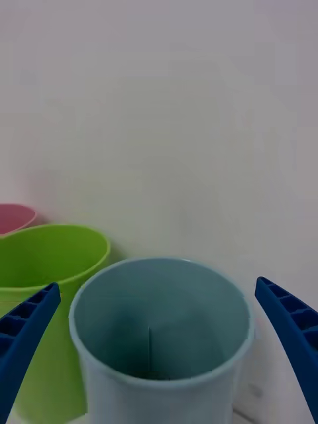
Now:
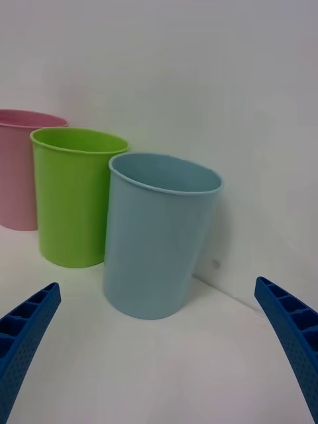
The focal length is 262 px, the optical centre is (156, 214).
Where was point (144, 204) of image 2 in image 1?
[126, 397]
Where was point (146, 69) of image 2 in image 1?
[119, 144]
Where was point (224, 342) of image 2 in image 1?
out of view
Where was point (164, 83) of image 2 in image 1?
[144, 159]
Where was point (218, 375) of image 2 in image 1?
out of view
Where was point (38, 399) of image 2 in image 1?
out of view
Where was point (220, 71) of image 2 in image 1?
[217, 139]
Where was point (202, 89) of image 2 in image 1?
[195, 164]
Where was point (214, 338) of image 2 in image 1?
out of view
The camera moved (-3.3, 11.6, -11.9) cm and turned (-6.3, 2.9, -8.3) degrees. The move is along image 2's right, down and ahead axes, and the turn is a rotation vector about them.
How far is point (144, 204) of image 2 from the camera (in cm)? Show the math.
In image 1: (126, 397)
Lens distortion: too large to triangulate
Depth ~ 31.3 cm
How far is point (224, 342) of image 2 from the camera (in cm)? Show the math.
In image 1: out of view, so can't triangulate
Depth ~ 39.3 cm
